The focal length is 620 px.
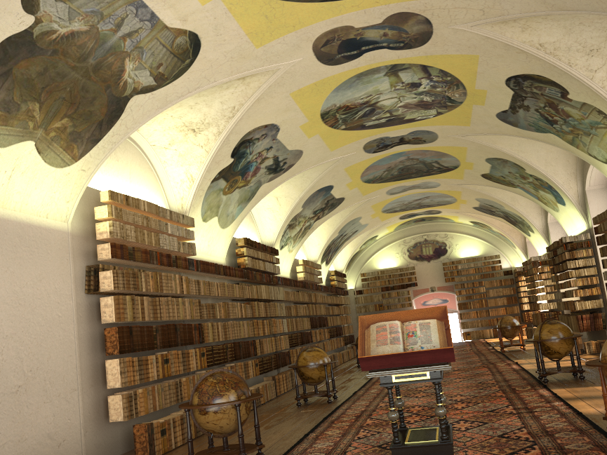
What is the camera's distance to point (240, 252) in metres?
18.9

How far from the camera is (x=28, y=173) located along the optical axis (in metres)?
9.58

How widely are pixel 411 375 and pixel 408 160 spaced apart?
15.5m

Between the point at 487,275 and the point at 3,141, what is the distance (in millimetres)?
32390

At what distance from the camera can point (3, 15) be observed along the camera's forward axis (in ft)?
25.3

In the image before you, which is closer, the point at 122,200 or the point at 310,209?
the point at 122,200

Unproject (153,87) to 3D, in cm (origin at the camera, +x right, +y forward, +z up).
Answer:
(-266, 1101, 248)

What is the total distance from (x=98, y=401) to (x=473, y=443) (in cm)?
645

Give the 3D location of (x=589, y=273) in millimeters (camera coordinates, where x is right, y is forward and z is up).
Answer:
(9244, 20151, -1473)

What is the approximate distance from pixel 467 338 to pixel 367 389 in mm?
21001

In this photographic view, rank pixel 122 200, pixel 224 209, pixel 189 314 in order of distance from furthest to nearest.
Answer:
pixel 224 209, pixel 189 314, pixel 122 200

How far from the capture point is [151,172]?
14.6 m

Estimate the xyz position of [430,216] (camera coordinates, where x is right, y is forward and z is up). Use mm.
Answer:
(7480, 36709, 661)

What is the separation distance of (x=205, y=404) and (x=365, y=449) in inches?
97.0

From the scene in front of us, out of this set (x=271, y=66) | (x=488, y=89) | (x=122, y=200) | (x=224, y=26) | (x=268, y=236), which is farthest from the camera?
(x=268, y=236)

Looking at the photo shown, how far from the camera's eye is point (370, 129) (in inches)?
729

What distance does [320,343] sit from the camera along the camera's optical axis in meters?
27.3

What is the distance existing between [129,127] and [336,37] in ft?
14.4

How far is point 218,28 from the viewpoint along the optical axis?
10618mm

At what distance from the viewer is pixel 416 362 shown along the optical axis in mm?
8225

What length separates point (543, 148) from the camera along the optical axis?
19947 mm

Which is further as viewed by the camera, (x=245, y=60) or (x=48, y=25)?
(x=245, y=60)

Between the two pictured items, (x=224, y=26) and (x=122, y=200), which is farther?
(x=122, y=200)
